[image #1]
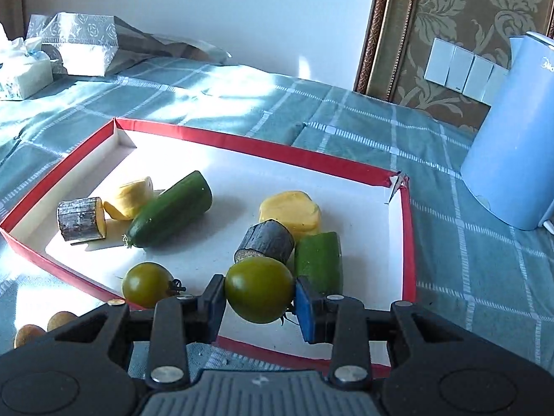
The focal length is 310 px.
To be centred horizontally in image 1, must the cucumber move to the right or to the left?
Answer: right
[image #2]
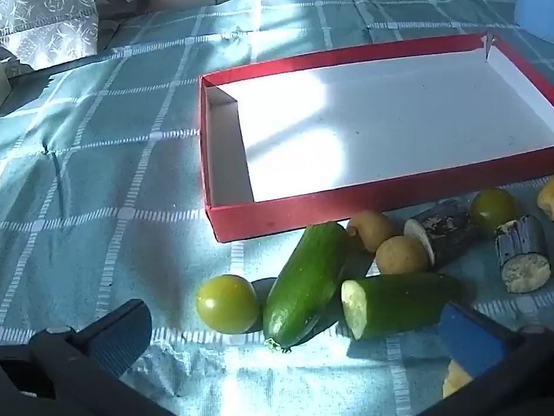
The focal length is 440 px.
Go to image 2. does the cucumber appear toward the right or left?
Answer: right
